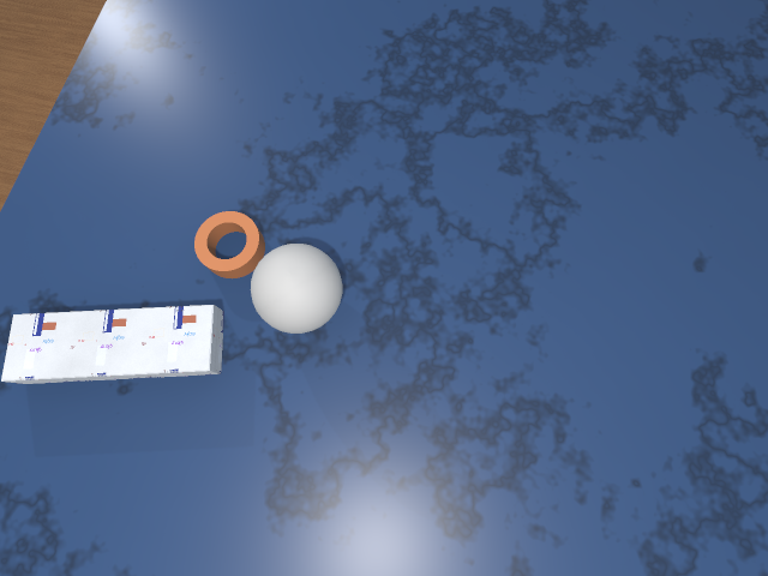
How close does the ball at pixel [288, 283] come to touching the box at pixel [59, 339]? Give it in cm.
3.3
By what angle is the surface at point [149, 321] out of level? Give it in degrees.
0
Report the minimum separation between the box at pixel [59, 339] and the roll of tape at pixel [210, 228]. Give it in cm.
2.8
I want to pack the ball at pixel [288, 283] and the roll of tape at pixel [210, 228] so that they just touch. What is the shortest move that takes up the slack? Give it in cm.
1.9
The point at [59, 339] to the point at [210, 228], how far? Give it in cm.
13.6
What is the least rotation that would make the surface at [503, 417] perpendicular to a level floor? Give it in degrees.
90
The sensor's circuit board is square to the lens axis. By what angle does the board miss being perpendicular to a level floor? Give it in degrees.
73
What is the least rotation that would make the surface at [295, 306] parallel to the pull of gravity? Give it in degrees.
50
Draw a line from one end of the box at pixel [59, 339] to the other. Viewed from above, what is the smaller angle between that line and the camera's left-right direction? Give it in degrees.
3
